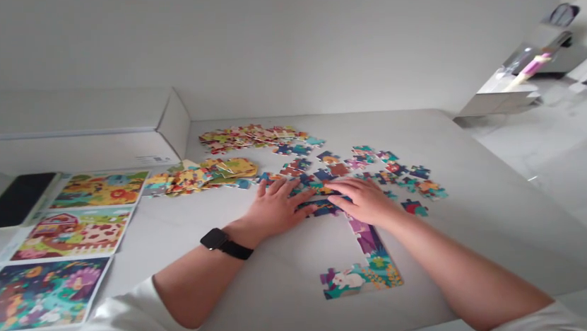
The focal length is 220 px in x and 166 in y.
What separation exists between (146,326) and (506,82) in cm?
282.9

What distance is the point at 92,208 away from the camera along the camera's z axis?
0.464 m

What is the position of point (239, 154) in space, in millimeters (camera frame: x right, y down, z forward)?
(-137, -35, 591)

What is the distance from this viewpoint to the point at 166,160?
534mm

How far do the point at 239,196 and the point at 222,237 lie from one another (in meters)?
0.171

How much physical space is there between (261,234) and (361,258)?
18.9 centimetres

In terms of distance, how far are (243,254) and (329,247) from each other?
155 millimetres

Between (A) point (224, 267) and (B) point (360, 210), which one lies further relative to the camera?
(B) point (360, 210)

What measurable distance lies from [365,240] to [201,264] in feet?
0.931

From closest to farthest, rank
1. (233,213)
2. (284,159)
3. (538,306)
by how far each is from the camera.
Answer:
(538,306)
(233,213)
(284,159)

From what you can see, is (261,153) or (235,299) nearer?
(235,299)

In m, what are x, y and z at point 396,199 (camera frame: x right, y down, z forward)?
(0.233, 0.102, 0.479)

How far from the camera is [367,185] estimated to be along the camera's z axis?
43.2 cm

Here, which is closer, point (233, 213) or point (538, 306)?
point (538, 306)

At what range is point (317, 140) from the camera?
0.639m

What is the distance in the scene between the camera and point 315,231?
0.415m

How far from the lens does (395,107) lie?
0.780m

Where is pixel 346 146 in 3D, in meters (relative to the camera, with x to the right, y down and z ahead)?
(0.149, -0.069, 0.622)

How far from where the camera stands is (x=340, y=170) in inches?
21.35

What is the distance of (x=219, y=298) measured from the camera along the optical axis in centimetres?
30.6

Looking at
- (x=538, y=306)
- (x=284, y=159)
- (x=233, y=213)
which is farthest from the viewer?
(x=284, y=159)

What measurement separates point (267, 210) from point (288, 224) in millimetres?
51

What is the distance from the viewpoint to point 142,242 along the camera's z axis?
413 mm
